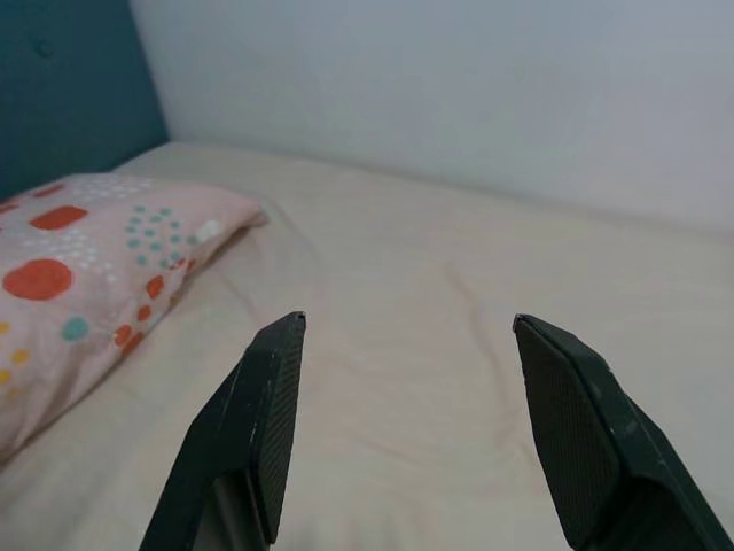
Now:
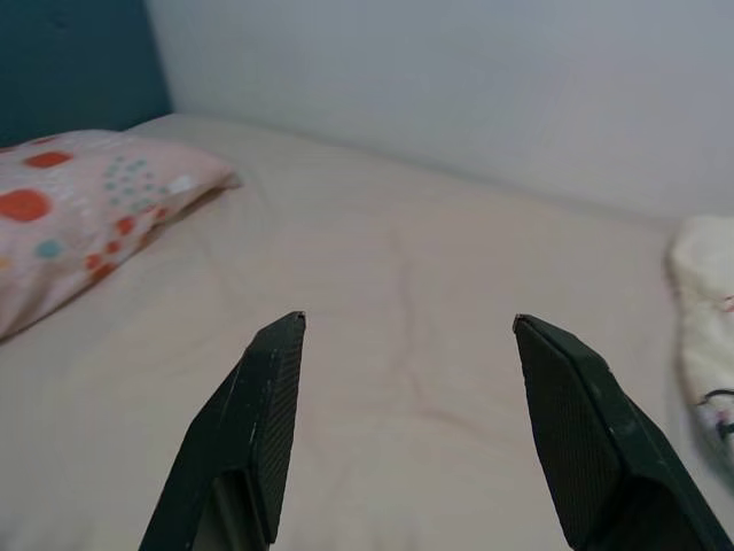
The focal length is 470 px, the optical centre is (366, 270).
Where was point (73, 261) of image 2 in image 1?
[103, 337]
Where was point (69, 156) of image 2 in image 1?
[83, 212]
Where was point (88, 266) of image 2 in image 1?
[119, 340]
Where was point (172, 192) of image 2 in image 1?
[200, 240]
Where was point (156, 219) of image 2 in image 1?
[186, 273]
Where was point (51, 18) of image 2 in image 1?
[36, 49]
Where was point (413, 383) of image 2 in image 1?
[527, 457]
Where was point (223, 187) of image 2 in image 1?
[248, 226]
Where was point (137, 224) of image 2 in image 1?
[167, 283]
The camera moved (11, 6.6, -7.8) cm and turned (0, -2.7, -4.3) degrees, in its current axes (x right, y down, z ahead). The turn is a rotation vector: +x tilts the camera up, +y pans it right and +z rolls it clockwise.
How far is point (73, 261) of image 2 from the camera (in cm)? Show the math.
Same point in image 1: (103, 337)
Lens distortion: small
Without the rotation = (103, 337) rotated by (0, 2.7, 4.3) degrees = (127, 317)
Parallax in y = 317 - 261 = 56 px
Pixels from centre = 317 - 270 = 47 px
Depth = (focal length · move down - pixels from centre · move ahead) / parallax = (470 · 6.6 - 47 · (-7.8)) / 56 = (3102 - (-366.6)) / 56 = 3468.6 / 56 = 61.9 cm
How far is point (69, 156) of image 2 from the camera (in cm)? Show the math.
Same point in image 1: (83, 212)
Lens distortion: small
Without the rotation = (83, 212) rotated by (0, 2.7, 4.3) degrees = (117, 194)
Parallax in x = 117 - 69 = 48 px
Pixels from centre = 117 - 366 = -249 px
Depth = (focal length · move right - pixels from centre · move ahead) / parallax = (470 · 11 - (-249) · (-7.8)) / 48 = (5170 - 1942.2) / 48 = 3227.8 / 48 = 67.2 cm
